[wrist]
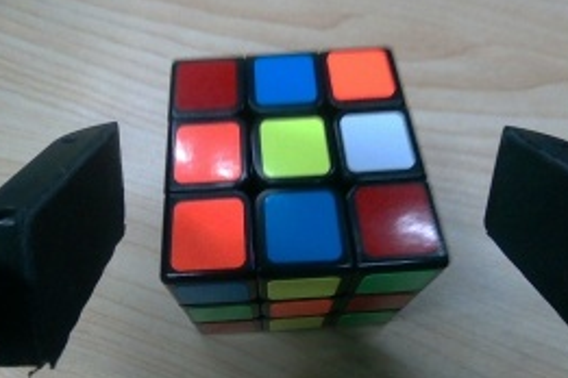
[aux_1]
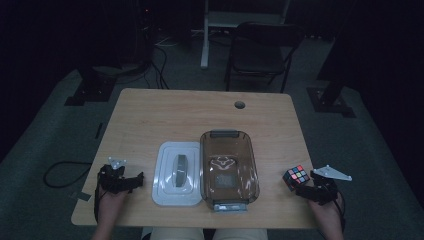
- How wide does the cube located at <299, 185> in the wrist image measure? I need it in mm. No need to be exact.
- 55mm.
